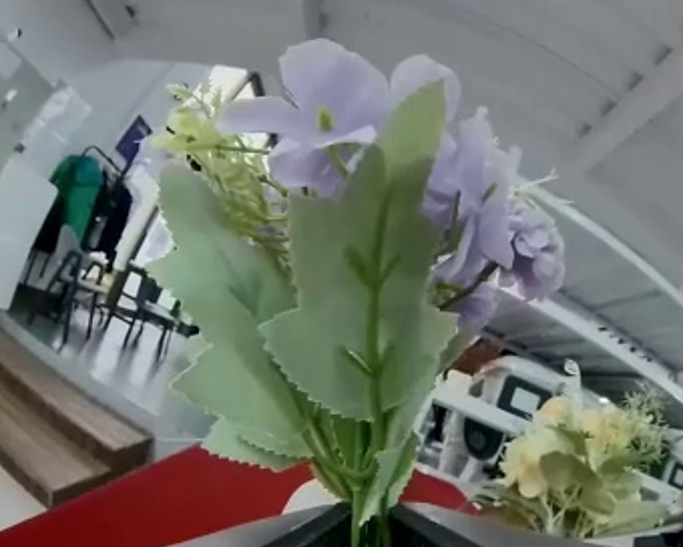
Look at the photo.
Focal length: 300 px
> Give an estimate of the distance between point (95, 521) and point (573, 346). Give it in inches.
Roughly 58.9 inches.
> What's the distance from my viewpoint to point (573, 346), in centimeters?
About 106.0 centimeters from the camera.
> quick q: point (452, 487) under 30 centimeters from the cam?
Nope.
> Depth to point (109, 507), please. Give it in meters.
Roughly 0.172 meters.
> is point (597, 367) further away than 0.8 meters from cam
Yep.
